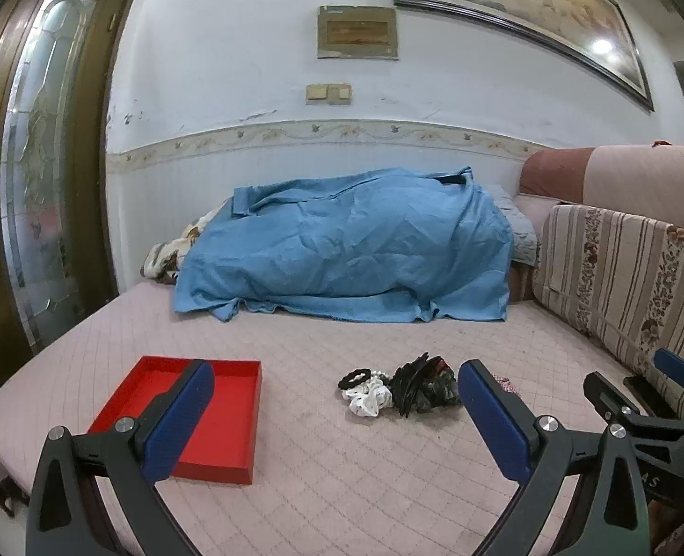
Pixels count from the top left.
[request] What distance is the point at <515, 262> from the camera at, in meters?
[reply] The camera sees the point at <515, 262> at a depth of 0.809 m.
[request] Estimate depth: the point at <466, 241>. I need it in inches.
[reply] The estimated depth of the point at <466, 241> from the camera is 29.3 in.
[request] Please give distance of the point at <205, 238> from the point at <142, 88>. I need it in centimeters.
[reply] distance from the point at <205, 238> to the point at <142, 88> is roughly 90.3 cm
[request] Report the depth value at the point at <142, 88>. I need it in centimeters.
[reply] The distance from the camera to the point at <142, 88> is 87.9 cm.
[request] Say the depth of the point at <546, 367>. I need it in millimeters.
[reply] The point at <546, 367> sits 466 mm from the camera.
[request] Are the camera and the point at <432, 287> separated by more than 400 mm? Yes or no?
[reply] Yes.
